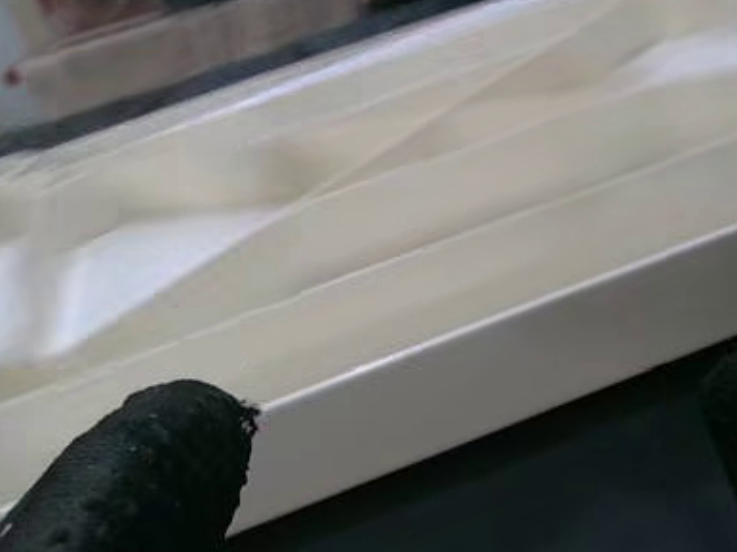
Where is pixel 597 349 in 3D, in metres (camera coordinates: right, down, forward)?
(0.056, 0.018, 0.185)

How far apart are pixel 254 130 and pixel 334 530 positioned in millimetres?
244

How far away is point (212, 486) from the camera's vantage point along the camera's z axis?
0.09m

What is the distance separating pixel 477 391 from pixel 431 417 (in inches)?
0.49

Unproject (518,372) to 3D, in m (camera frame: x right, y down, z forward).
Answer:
(0.036, 0.023, 0.183)

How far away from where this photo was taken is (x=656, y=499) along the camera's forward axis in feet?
0.56

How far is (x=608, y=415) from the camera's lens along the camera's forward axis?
19.7cm

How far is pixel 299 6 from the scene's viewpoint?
3.677 ft

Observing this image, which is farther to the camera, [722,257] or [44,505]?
[722,257]

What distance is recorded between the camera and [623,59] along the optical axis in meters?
0.37

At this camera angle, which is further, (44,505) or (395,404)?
(395,404)

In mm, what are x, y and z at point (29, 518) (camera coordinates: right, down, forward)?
(-29, 21, 67)

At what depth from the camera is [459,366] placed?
17.8cm

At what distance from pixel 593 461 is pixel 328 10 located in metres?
1.04

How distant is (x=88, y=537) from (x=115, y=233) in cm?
33.5

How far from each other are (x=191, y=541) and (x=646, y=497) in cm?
12.6

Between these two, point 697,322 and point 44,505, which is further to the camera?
point 697,322

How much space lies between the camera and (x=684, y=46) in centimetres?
37.5

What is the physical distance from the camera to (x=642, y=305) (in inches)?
7.14

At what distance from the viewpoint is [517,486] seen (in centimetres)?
18.7
